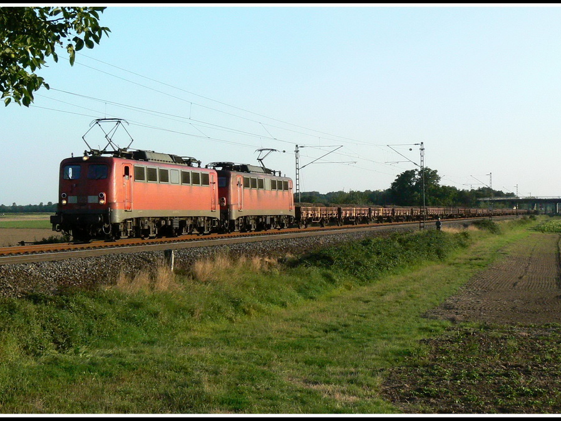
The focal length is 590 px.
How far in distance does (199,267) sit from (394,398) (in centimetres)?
870

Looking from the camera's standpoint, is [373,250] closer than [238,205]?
Yes

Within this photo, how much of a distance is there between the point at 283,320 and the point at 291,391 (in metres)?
5.72

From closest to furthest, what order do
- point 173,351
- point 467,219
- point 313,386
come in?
point 313,386 → point 173,351 → point 467,219

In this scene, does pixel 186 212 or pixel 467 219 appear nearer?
pixel 186 212

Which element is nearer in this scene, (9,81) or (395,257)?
(9,81)

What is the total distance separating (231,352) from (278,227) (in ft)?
91.5

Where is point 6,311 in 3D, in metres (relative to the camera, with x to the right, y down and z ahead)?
(-4.59, 1.70, 9.97)

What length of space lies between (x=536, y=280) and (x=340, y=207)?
2799 centimetres

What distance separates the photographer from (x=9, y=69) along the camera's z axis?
29.6 ft

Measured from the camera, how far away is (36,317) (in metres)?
10.2

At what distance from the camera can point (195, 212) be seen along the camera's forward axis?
2750 centimetres

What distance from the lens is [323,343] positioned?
37.8 feet

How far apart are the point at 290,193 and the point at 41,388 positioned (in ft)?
102

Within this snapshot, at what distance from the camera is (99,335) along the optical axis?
10.6 metres

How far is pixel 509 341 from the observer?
1118 centimetres

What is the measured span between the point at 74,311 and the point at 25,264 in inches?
152

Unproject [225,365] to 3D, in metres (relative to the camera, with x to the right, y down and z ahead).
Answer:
(-0.88, 2.49, 9.48)

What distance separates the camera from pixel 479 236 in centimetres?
4728

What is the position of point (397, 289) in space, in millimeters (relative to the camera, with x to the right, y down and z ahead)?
(3770, 2537, 18989)

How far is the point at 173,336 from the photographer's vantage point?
11707 millimetres

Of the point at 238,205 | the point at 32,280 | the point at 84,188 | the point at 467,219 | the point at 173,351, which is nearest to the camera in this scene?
the point at 173,351

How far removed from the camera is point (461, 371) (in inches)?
358
